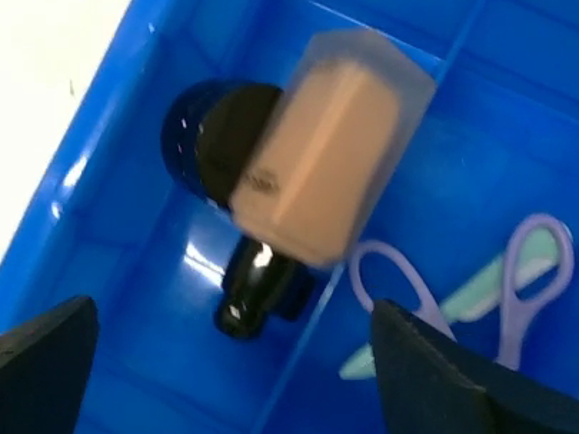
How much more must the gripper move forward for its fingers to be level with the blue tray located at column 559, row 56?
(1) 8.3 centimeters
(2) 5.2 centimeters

(1)

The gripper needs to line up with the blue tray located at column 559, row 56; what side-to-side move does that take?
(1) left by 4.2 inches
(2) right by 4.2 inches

(2)

